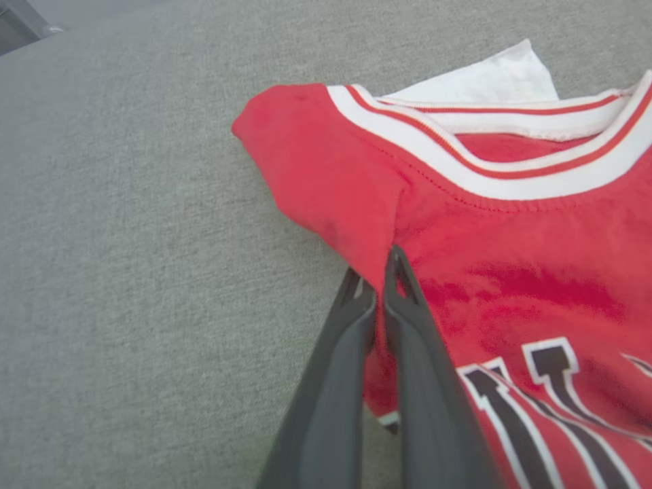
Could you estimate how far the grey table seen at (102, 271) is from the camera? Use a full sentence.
The depth at the grey table seen at (102, 271) is 16.4 cm.

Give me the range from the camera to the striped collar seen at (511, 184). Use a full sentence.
In this image, the depth of the striped collar seen at (511, 184) is roughly 13.0 cm.

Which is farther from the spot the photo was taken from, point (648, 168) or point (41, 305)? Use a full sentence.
Seen from the camera, of point (648, 168) and point (41, 305) the further one is point (41, 305).

